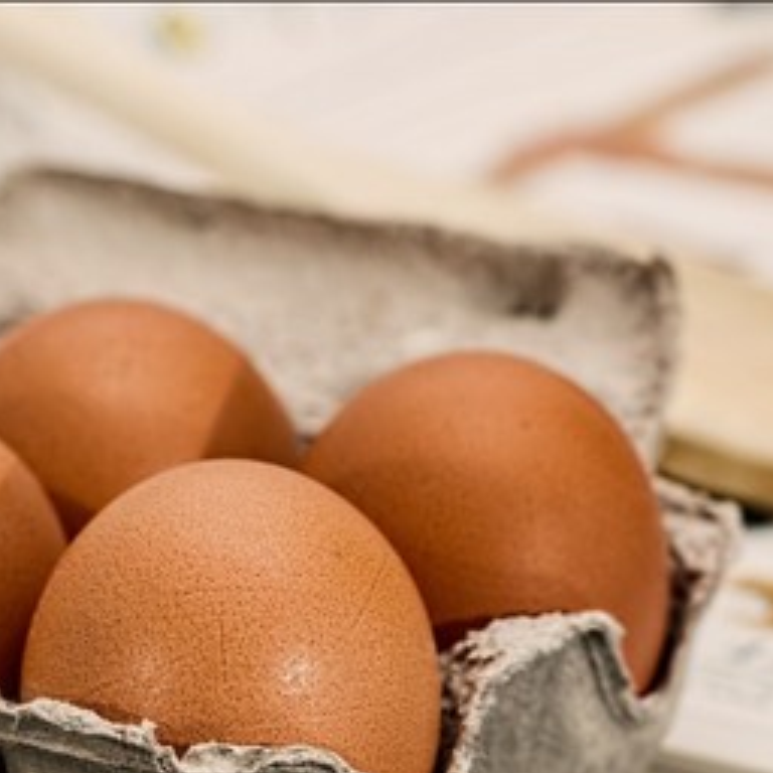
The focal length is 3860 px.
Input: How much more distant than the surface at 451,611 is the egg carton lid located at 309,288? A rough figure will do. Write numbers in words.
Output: Eight centimetres.
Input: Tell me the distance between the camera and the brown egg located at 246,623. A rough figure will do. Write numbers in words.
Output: Forty-one centimetres.
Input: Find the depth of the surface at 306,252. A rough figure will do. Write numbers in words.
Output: Fifty-two centimetres.
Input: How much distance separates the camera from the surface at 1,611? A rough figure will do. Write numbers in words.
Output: Forty-three centimetres.
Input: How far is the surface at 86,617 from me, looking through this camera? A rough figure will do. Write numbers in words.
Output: Forty-one centimetres.
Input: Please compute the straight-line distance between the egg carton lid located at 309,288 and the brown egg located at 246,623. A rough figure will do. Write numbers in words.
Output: Twelve centimetres.
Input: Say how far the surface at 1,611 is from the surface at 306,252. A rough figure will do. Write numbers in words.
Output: Eleven centimetres.
